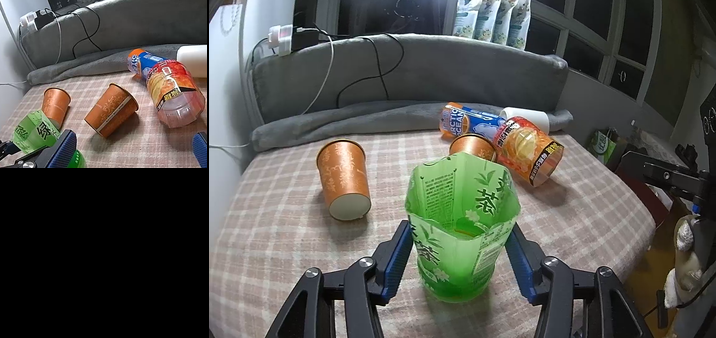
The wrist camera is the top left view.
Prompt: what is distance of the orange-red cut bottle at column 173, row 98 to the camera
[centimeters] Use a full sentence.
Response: The orange-red cut bottle at column 173, row 98 has a depth from the camera of 20.7 cm.

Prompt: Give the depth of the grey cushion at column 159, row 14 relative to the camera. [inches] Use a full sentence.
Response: The distance between the lens and the grey cushion at column 159, row 14 is 14.8 in.

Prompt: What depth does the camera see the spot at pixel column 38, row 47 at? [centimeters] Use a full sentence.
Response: The spot at pixel column 38, row 47 lies at roughly 59.6 cm from the camera.

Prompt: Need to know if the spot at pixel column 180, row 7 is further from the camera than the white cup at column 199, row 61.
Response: yes

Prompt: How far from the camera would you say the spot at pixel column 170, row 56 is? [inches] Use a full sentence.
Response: The spot at pixel column 170, row 56 appears at a camera distance of 14.5 in.

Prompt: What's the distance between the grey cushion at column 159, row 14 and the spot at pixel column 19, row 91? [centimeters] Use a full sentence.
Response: distance from the grey cushion at column 159, row 14 to the spot at pixel column 19, row 91 is roughly 61.6 cm

